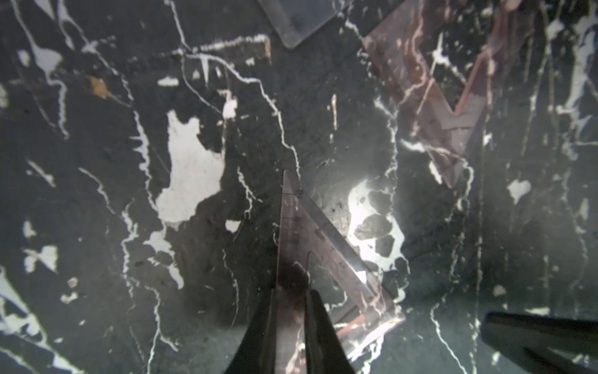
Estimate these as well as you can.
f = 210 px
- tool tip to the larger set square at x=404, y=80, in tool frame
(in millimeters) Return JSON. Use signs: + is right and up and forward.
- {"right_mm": 44, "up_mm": 85, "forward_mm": 27}
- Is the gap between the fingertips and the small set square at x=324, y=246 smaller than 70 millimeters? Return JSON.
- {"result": true}
